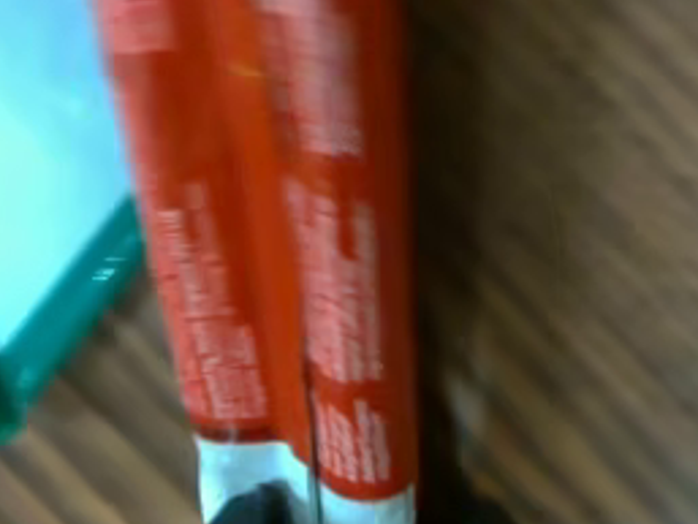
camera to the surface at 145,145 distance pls Looks like 7.6 cm.
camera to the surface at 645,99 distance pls Looks like 8.0 cm.
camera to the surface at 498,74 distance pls Looks like 8.2 cm.
